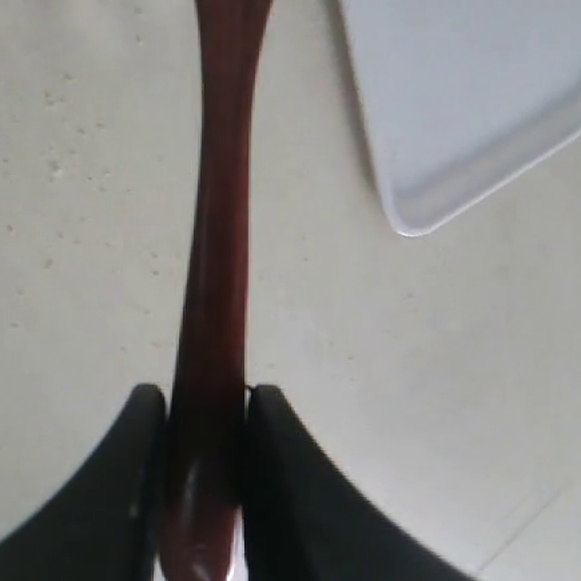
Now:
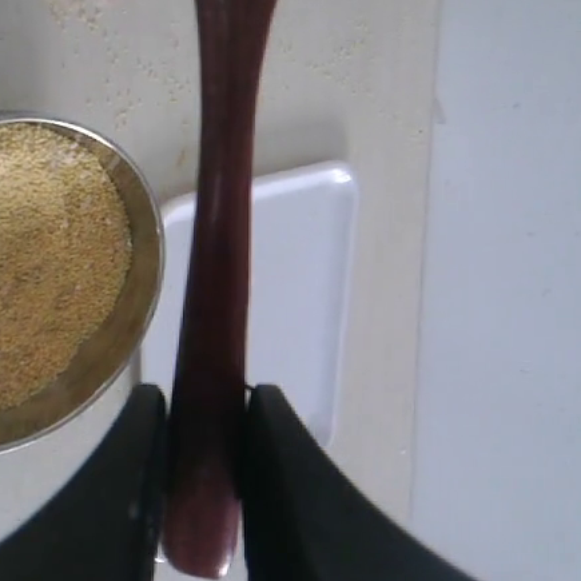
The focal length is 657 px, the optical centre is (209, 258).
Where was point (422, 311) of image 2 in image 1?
out of view
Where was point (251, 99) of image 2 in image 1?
moved
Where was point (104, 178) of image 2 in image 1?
out of view
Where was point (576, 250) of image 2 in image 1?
out of view
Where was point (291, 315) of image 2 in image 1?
out of view
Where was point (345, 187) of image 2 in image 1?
out of view
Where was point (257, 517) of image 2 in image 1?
on the gripper
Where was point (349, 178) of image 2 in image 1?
out of view
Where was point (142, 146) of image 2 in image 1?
out of view
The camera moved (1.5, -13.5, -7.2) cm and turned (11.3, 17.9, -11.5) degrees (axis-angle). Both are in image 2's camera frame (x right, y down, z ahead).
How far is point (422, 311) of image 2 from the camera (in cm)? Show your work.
In image 1: out of view, so can't triangulate
Estimated depth ≈ 62.4 cm
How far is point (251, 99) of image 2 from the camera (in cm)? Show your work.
In image 1: it moved, so can't triangulate
Estimated depth ≈ 11.1 cm
